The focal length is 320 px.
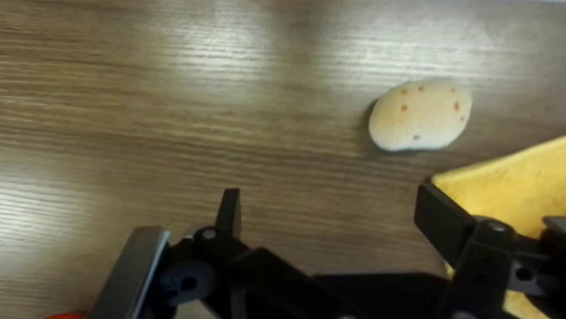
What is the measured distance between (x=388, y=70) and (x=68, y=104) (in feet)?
0.702

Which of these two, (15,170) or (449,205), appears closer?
(449,205)

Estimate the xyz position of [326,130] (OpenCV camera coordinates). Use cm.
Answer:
(2.9, -1.9, 20.9)

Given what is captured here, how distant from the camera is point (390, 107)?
192 millimetres

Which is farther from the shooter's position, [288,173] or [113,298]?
[288,173]

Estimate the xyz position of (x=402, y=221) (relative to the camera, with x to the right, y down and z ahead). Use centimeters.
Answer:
(7.7, 4.0, 20.8)

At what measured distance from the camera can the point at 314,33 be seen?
0.682ft

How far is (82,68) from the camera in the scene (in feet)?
0.719

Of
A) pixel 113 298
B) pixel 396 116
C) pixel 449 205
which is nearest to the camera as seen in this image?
pixel 113 298

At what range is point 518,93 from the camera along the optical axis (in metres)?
0.201

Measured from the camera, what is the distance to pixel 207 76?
214 mm

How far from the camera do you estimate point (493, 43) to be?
0.201m

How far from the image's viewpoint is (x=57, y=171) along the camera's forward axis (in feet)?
0.732

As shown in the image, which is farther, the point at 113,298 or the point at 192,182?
the point at 192,182

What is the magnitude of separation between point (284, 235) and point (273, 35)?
0.427 feet

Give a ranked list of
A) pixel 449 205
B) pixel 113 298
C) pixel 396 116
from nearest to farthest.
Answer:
pixel 113 298, pixel 449 205, pixel 396 116

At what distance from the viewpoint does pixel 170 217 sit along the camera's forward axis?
219 mm

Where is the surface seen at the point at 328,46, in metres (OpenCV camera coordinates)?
(0.030, -0.072, 0.208)

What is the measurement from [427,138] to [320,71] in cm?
7.7

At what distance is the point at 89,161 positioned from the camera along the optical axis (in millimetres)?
221

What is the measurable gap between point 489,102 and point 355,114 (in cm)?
8.3

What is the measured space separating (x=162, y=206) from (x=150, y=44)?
0.355 ft

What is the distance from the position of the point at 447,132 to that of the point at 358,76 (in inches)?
2.48
